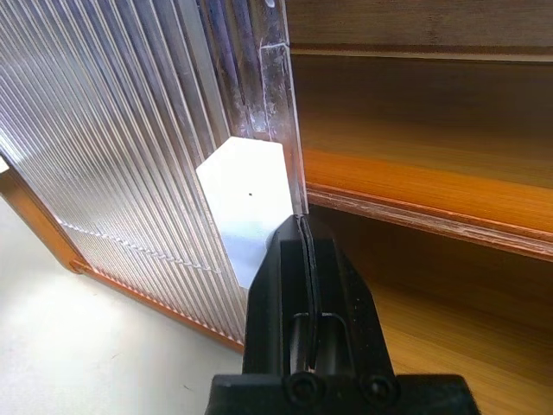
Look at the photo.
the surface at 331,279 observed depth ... 0.078 meters
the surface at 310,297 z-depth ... 0.073 meters
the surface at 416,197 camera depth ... 0.228 meters
